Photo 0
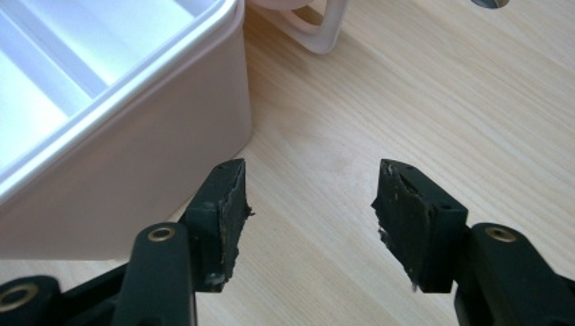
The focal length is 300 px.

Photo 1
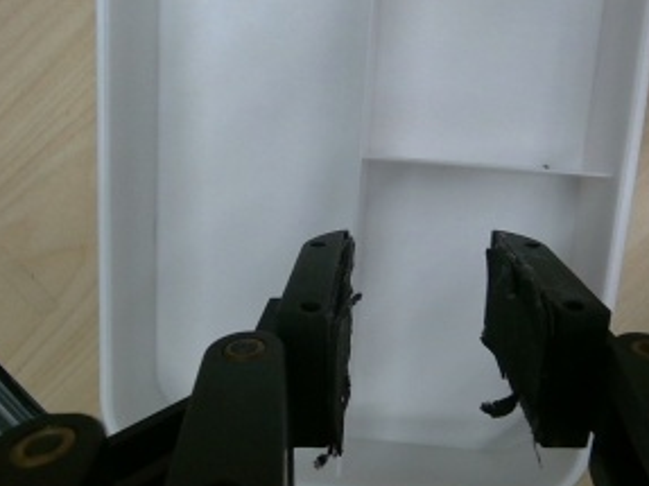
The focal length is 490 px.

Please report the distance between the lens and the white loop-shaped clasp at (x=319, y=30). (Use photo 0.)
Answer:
23.1cm
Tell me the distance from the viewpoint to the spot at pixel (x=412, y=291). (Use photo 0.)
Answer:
20.5cm
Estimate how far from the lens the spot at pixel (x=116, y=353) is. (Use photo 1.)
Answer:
16.9cm
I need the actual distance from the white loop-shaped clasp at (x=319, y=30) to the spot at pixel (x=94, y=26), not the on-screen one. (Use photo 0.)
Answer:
15.4cm
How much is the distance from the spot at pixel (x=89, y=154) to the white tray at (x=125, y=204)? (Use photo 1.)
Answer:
3.3cm
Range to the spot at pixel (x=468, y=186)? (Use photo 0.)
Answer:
23.5cm
